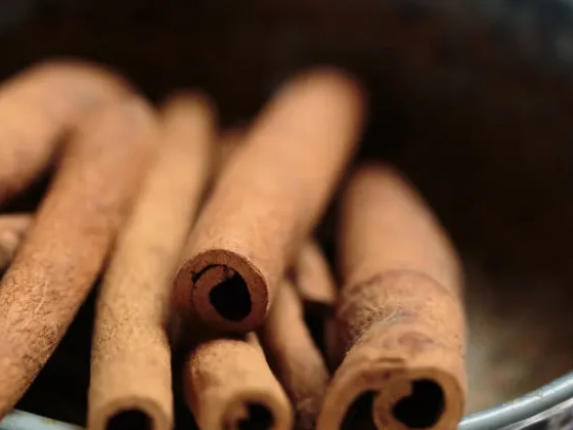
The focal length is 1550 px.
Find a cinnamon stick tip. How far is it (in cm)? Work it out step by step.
Location: (393, 410)
Edges: (317, 424), (464, 398)
Apparent span = √((464 − 317)² + (424 − 398)²) = 149 px
Real span ≈ 2.0 cm
Depth = focal length × real span ÷ apparent span = 1550 × 2.0 ÷ 149 = 20.8 cm
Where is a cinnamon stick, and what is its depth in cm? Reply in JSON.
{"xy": [146, 296], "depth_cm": 23.2}
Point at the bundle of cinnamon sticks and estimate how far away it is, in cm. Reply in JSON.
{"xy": [147, 269], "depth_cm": 23.8}
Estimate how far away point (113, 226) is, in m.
0.252
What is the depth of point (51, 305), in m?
0.228
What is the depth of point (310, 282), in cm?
25.8
